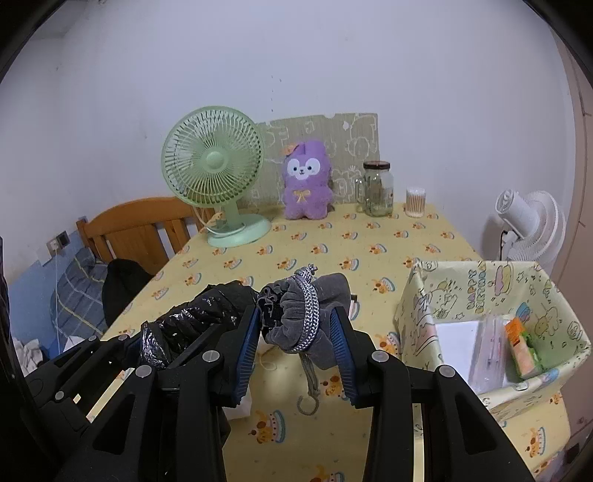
How far do you reckon the black bag roll located at <200, 315> is from the grey drawstring pouch located at <308, 315>?
73 mm
How far do you reckon pixel <480, 171> is from the green fan located at <219, 178>?
796 mm
How far do you reckon pixel <285, 415> is from the purple plush located at <306, 182>?
520 mm
How far do you reckon pixel <314, 131> is from pixel <168, 87>?
536 mm
How far do you reckon pixel <114, 188> is from pixel <242, 240>?
765 mm
